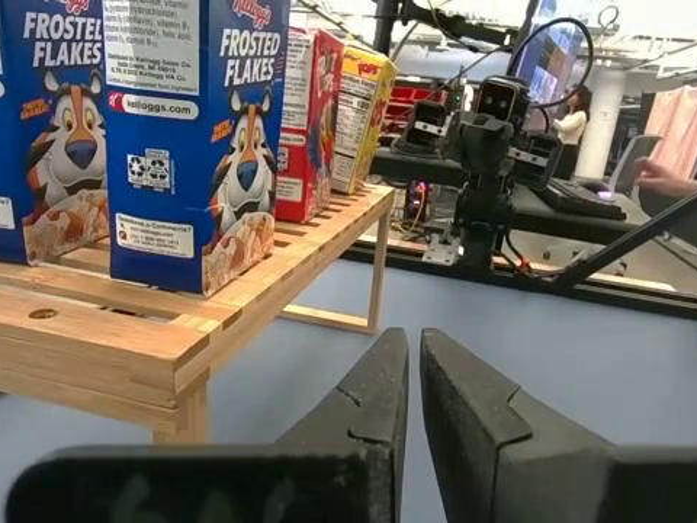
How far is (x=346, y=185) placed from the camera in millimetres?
425

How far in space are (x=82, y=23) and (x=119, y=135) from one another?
7.8 centimetres

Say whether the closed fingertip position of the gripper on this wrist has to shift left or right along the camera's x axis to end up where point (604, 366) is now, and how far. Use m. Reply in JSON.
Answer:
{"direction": "right", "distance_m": 0.272}

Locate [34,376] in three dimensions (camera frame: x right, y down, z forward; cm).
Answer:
(-10.4, 3.8, 15.9)

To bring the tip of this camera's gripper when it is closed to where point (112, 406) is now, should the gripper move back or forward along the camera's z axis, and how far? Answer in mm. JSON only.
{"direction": "forward", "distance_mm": 47}

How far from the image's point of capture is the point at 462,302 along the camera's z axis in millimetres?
656

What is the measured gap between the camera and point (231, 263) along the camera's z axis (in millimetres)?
204

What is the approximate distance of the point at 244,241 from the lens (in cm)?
21.0

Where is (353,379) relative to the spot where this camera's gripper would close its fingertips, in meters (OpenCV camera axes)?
(-0.015, -0.001, -0.031)

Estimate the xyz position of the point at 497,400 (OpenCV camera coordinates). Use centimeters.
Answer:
(2.2, 2.1, 6.9)

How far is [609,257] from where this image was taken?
26.97 inches

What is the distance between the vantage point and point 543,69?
3.628ft

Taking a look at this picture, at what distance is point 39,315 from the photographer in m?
0.162

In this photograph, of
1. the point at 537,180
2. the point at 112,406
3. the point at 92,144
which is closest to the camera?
the point at 112,406

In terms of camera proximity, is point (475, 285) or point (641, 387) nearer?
point (641, 387)

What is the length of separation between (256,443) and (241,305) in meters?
0.208

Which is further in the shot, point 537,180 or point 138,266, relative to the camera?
point 537,180

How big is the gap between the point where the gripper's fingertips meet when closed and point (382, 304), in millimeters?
519

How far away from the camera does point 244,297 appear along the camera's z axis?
19.3 centimetres

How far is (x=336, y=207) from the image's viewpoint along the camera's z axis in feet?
1.233

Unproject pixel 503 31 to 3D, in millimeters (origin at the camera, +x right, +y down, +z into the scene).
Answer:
(396, -589, 1183)

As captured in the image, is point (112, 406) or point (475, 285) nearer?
point (112, 406)

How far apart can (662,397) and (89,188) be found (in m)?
0.530

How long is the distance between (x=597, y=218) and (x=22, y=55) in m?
1.100

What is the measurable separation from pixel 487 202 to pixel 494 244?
0.078 metres

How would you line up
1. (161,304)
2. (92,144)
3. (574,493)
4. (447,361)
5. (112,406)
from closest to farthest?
1. (574,493)
2. (447,361)
3. (112,406)
4. (161,304)
5. (92,144)

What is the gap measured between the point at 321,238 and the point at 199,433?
0.145 meters
